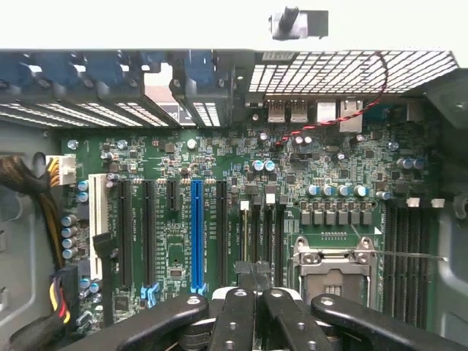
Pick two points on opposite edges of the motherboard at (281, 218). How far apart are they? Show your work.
True size ≈ 31.4 cm
Edges: (63, 224), (430, 215)
Size in the image = √((430 − 63)² + (224 − 215)²) = 367 px
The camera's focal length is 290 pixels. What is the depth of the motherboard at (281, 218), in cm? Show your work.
Depth = focal length × true size ÷ size in the image = 290 × 31.4 ÷ 367 = 24.8 cm
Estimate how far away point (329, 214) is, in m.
0.24
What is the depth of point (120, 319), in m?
0.25
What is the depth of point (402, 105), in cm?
22.8
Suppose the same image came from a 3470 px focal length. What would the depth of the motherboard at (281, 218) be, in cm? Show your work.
Depth = focal length × true size ÷ size in the image = 3470 × 31.4 ÷ 367 = 296.9 cm
